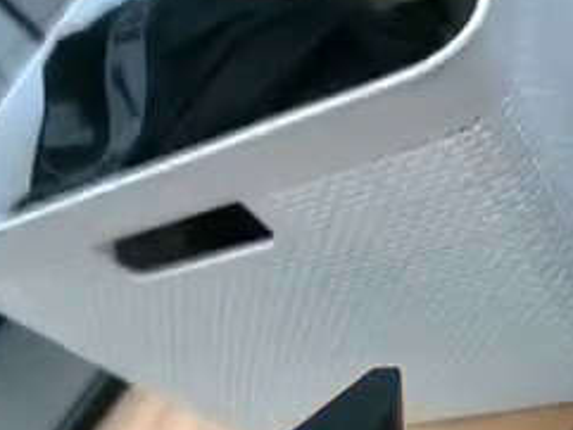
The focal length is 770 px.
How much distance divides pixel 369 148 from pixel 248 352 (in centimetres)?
15.7

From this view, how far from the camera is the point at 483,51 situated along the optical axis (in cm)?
22.3

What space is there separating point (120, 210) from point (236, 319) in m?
0.08

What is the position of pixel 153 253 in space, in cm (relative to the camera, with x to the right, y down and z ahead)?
(-5.2, 1.6, 32.7)

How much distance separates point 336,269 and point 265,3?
0.12m

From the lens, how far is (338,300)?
32.1 centimetres

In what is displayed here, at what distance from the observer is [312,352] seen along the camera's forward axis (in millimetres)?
360

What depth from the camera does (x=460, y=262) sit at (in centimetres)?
28.5

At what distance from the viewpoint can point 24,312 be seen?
37.4 centimetres

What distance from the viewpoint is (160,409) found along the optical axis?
554mm

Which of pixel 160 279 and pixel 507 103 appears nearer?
pixel 507 103

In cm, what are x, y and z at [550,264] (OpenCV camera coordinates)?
(10.0, 1.9, 28.0)

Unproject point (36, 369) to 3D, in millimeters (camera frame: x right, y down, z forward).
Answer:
(-685, 437, 2288)

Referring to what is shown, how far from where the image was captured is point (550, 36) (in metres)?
0.29

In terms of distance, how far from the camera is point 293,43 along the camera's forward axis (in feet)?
1.05

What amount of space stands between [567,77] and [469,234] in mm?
87

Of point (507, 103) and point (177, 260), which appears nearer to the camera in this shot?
point (507, 103)

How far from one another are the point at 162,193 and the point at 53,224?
5.3 cm

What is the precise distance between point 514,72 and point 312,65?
0.348 feet

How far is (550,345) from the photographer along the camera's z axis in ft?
1.05
